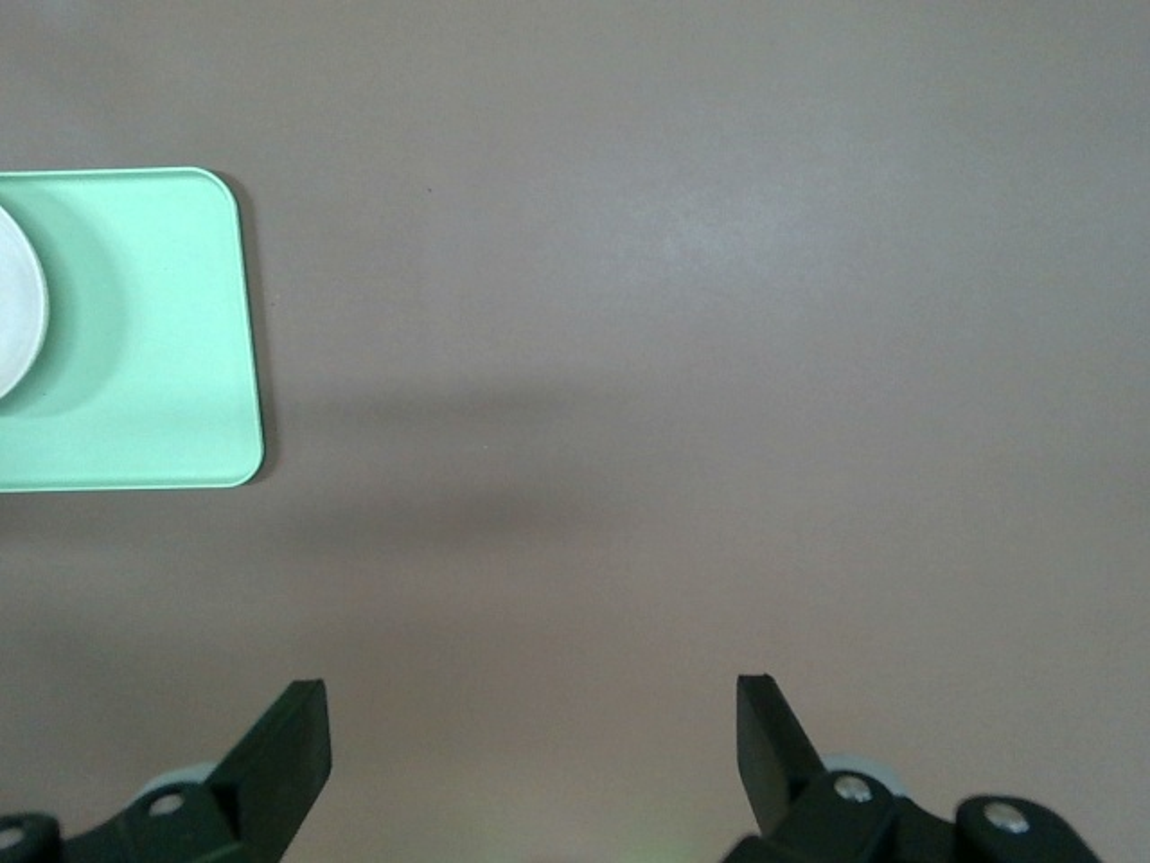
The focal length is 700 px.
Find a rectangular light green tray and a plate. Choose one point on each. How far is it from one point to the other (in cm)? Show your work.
Rectangular light green tray: pixel (137, 396), depth ≈ 59.7 cm
Plate: pixel (22, 277), depth ≈ 57.6 cm
Difference across the image ≈ 12.9 cm
Depth difference = 59.7 − 57.6 = 2.1 cm
Straight-line distance = √(difference across the image² + depth difference²) = √(12.9² + 2.1²) = 13.1 cm
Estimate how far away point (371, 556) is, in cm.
62.5
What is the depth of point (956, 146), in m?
0.547
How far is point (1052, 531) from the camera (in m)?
0.605
